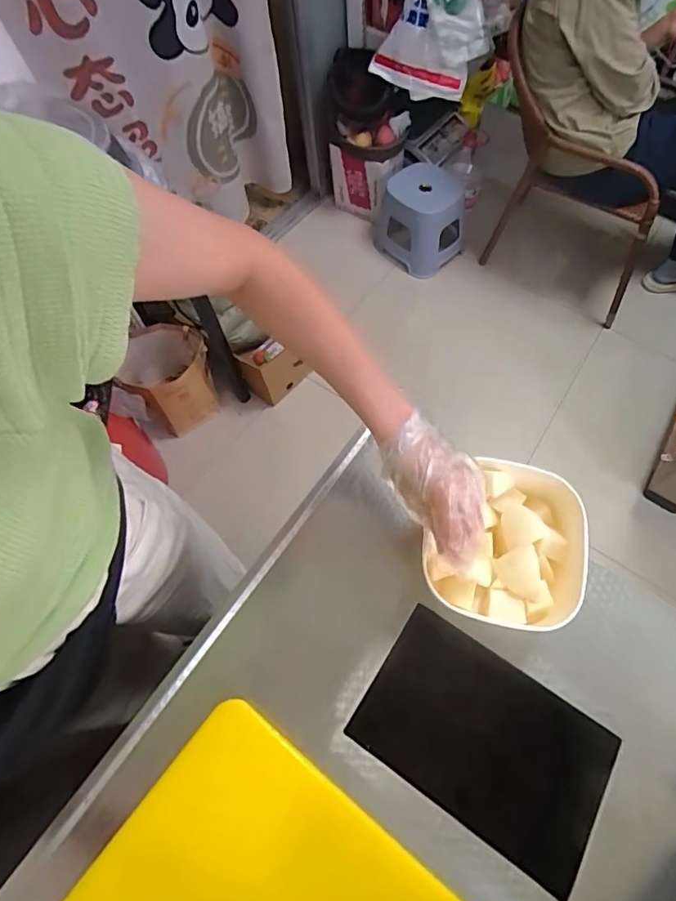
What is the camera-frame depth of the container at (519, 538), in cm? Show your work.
Opposite edges: (505, 460), (505, 627)
Real span parallel to the image plane: about 18.3 cm
Span in the image = 627 - 460 = 167 px
Focal length: about 490 px
Depth = focal length * real span / span in the image = 490 * 18.3 / 167 = 53.7 cm
